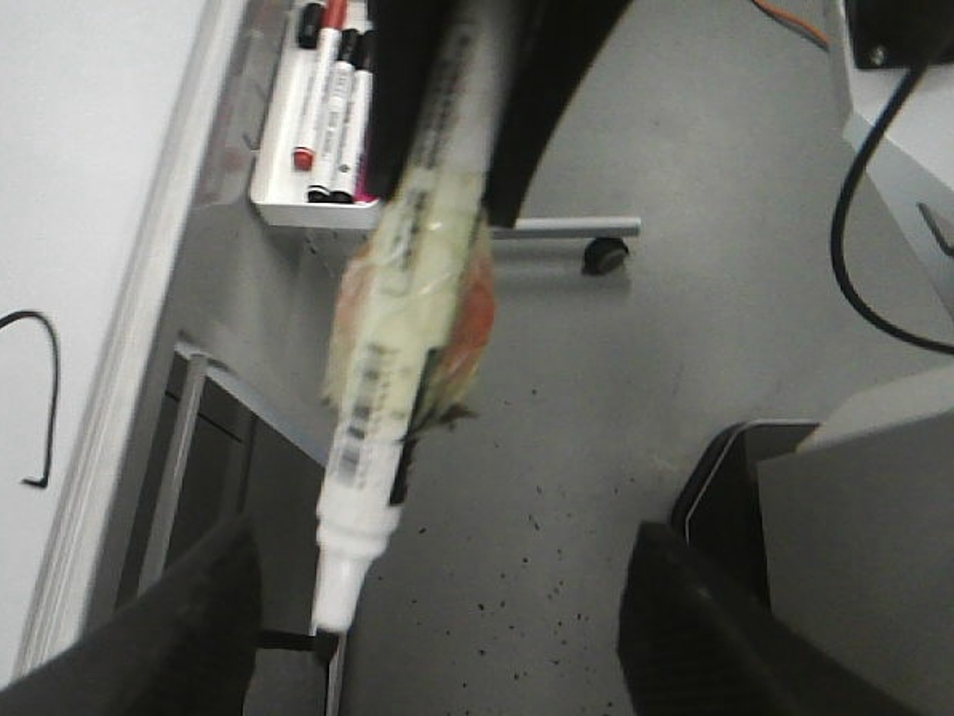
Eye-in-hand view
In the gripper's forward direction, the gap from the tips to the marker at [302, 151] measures 43 cm.
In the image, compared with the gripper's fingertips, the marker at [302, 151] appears higher.
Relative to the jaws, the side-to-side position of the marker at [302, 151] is 9 cm left.
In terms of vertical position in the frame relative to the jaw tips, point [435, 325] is further up.
